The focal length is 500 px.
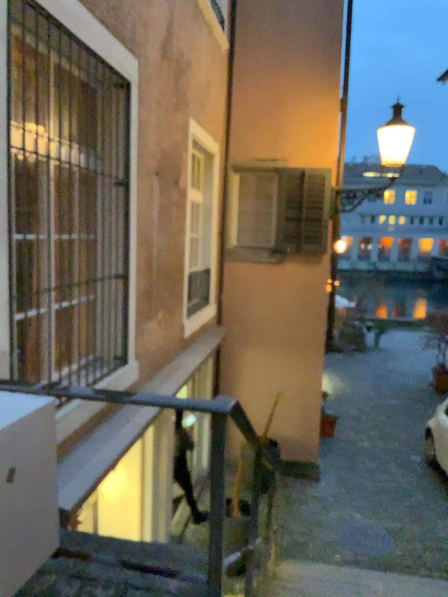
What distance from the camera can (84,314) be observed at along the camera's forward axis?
10.6 ft

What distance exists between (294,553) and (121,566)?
2.70 m

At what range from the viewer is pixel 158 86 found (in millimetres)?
4352

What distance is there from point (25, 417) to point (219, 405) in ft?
1.43

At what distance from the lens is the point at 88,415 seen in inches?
132

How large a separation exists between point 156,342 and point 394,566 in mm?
2724

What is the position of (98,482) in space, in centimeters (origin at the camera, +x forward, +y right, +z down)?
(281, -70, 106)

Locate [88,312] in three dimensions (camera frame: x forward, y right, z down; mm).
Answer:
(3271, -872, 133)

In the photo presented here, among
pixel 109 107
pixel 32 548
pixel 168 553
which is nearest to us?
pixel 32 548

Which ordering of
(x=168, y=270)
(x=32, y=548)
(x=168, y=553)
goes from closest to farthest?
1. (x=32, y=548)
2. (x=168, y=553)
3. (x=168, y=270)

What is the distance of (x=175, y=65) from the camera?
470 cm

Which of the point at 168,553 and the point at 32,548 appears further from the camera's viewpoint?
the point at 168,553

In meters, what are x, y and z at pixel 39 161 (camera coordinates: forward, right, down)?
(2.54, -0.92, -0.66)

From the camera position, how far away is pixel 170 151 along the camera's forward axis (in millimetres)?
4828

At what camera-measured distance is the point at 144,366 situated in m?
4.47

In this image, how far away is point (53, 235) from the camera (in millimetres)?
2871

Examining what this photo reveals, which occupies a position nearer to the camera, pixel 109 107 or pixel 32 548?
pixel 32 548

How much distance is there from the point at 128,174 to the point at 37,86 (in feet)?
4.37

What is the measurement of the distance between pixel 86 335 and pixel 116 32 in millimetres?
2039

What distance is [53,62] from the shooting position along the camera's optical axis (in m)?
2.64

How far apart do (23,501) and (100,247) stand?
8.01ft

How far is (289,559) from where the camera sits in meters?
4.15
